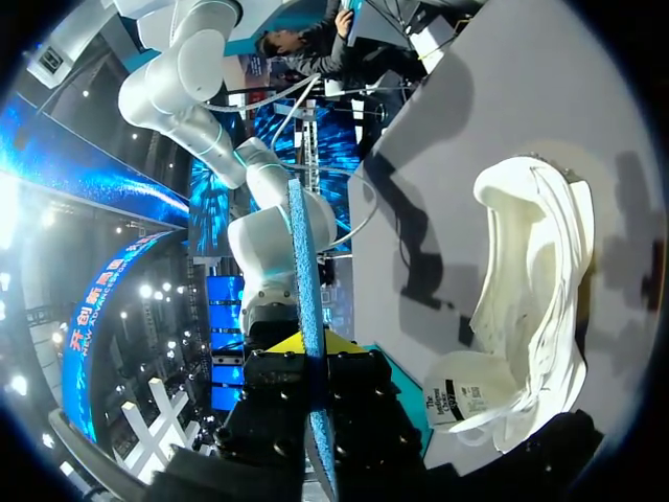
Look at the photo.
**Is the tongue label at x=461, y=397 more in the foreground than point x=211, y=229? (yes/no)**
Yes

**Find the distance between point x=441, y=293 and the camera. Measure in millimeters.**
Approximately 338 millimeters

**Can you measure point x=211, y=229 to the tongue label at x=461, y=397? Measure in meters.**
Approximately 2.492 meters

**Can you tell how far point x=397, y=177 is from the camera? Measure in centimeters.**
Approximately 47.8 centimeters

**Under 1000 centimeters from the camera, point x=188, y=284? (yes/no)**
Yes

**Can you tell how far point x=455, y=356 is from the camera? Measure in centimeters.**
Approximately 12.2 centimeters

